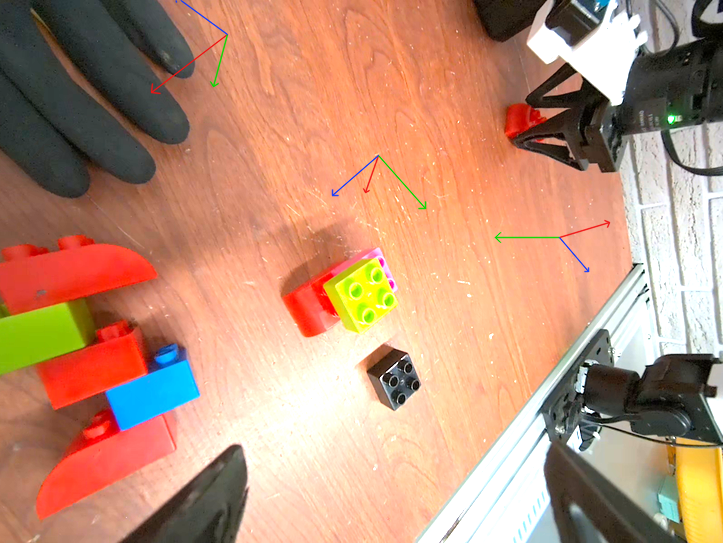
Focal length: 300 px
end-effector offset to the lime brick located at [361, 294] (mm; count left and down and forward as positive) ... 21, -2, 88
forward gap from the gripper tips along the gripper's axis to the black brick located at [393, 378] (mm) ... 117
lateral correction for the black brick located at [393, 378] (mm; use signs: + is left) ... 4
